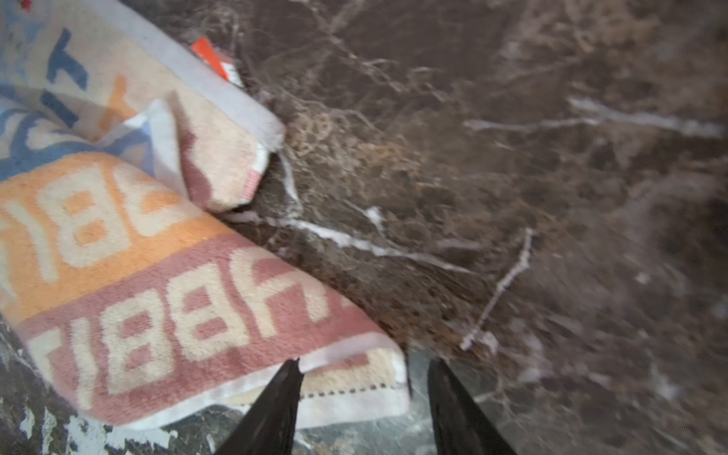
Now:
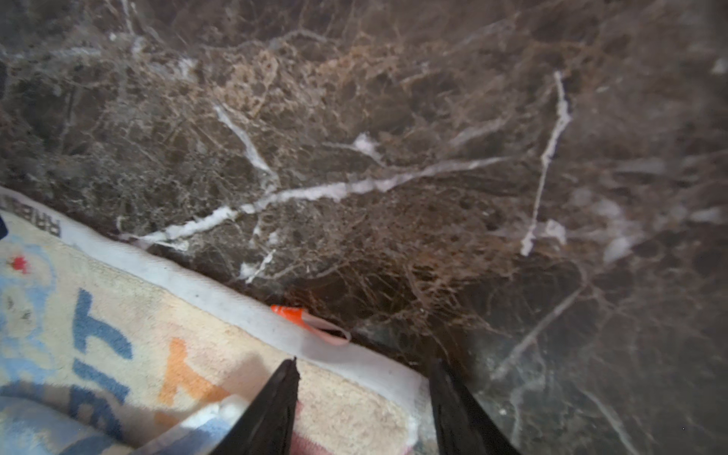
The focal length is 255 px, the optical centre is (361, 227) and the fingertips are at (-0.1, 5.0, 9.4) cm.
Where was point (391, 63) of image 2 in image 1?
[414, 166]
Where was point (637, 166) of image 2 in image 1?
[563, 322]
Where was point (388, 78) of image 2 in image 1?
[407, 176]
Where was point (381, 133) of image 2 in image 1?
[389, 212]
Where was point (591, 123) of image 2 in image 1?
[541, 276]
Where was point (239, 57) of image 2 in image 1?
[305, 109]
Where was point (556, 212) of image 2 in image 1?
[495, 328]
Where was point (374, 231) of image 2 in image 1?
[358, 281]
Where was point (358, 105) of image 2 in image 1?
[379, 185]
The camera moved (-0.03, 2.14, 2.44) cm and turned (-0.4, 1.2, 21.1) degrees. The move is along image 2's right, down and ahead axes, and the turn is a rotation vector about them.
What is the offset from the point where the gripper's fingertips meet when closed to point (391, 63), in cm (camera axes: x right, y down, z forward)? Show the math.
Match in image 1: (414, 166)
Lens distortion: small
Without the rotation = (414, 166) rotated by (0.4, -1.2, -21.1) degrees = (383, 150)
Shift in y = 150 - 63 = 87 px
Pixels from centre = 150 - 227 = -77 px
Depth = (focal length · move down - pixels from centre · move ahead) / shift = (255 · 2.14 - (-77) · 2.44) / 87 = (545.7 - (-187.88)) / 87 = 733.58 / 87 = 8.4 cm
Right of the camera ≈ 1.0 cm
Down from the camera ≈ -5.1 cm
From the fingertips = (right, down, depth) - fingertips = (1.0, -5.1, 8.4) - (-0.1, 5.0, 9.4) = (1.1, -10.1, -1.0) cm
Would closing now pinch that exact spot? no
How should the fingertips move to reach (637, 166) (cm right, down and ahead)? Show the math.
Match in image 1: (563, 322)
Lens distortion: small, but non-square pixels can throw off triangulation
Estimated depth ≈ 7.9 cm
Right of the camera = (x - centre x) · depth / focal length = (637 - 361) · 7.9 / 255 = 8.6 cm
Down from the camera = (y - centre y) · depth / focal length = (166 - 227) · 7.9 / 255 = -1.9 cm
From the fingertips = (right, down, depth) - fingertips = (8.6, -1.9, 7.9) - (-0.1, 5.0, 9.4) = (8.7, -6.9, -1.5) cm
Would closing now pinch that exact spot? no
